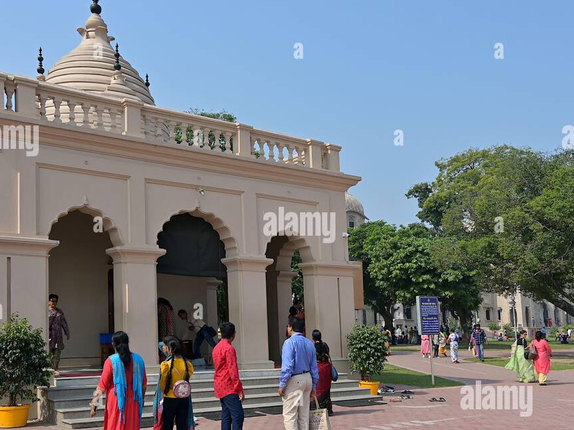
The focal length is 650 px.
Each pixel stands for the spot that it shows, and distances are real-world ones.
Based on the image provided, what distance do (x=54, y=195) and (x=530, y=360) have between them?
601 inches

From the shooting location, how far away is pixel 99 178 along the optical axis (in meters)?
14.2

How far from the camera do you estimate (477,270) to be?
3568cm

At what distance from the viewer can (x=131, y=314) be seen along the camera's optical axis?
549 inches

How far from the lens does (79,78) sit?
19.1 meters

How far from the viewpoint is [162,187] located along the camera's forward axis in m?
15.1

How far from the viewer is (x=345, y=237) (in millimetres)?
18172

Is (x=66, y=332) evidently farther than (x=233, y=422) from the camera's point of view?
Yes

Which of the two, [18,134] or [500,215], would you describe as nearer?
[18,134]

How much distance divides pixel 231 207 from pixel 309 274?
3092mm

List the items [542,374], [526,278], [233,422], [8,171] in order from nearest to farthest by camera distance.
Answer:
[233,422]
[8,171]
[542,374]
[526,278]

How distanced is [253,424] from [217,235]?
19.2ft

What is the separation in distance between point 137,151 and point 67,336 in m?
4.37

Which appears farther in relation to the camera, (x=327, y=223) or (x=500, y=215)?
(x=500, y=215)

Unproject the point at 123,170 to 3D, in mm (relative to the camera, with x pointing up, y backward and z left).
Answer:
(973, -14485, 3618)

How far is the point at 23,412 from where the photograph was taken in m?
11.5

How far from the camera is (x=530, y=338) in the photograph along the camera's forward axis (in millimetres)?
65047

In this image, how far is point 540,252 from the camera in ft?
105

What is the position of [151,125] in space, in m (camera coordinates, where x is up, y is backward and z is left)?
(2.06, -15.28, 3.15)

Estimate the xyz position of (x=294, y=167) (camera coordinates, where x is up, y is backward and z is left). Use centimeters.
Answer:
(124, -1727, -20)

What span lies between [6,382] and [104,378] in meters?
4.74

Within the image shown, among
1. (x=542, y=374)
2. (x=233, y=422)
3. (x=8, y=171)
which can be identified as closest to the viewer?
(x=233, y=422)

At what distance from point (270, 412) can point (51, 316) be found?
500cm
